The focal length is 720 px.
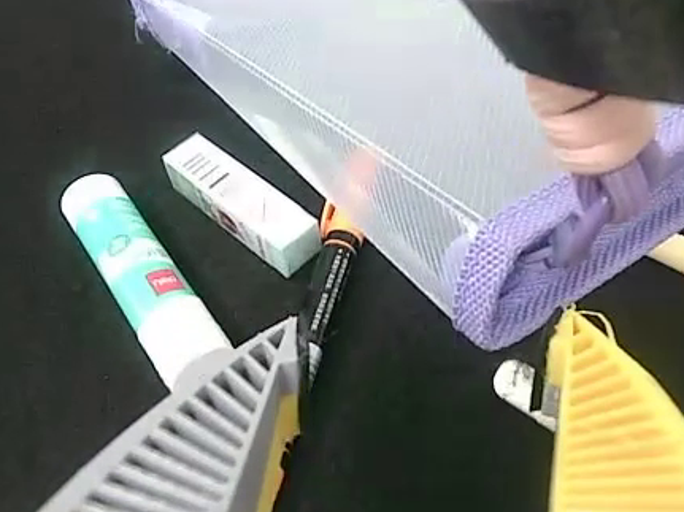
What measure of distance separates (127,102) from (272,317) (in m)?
0.12

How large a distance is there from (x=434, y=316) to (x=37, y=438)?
0.385 ft

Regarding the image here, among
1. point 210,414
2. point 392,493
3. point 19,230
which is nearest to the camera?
point 210,414

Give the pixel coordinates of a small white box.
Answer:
[240,203]

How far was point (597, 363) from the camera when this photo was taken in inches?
4.65

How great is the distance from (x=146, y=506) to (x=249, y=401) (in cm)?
2.5

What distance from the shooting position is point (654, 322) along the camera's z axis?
0.22 meters

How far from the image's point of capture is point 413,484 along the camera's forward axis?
194 millimetres

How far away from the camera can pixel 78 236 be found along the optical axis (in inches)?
9.04

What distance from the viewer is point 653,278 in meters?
0.23

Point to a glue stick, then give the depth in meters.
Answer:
(134, 267), 0.213 meters

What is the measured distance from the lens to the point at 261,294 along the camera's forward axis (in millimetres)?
231

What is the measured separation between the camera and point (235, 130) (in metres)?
0.28

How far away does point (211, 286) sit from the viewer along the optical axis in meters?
0.23

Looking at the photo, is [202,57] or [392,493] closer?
[392,493]

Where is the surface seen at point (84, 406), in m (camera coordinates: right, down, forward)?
(-0.073, 0.042, 0.213)

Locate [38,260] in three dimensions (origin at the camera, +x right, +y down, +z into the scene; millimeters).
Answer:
(-99, 1, 245)

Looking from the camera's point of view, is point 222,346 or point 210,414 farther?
point 222,346

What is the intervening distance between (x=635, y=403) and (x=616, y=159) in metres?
0.04
